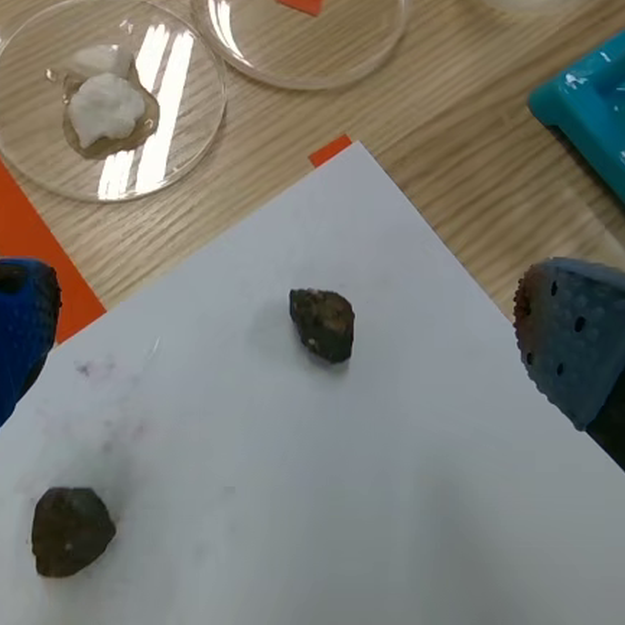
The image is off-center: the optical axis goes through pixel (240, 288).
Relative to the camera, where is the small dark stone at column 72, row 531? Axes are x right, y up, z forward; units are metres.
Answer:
-0.049, -0.071, 0.165
